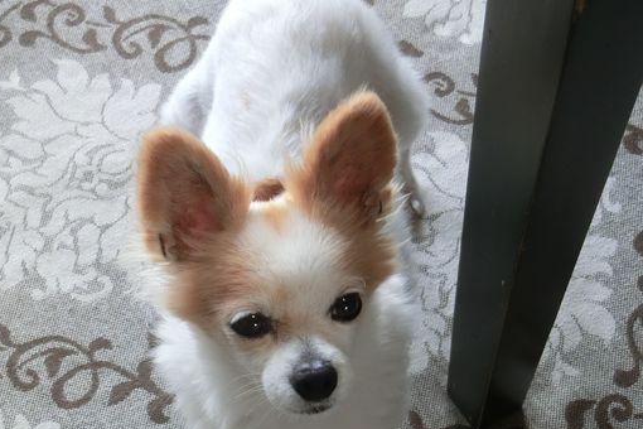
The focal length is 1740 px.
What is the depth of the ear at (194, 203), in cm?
95.7
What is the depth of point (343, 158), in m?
0.949
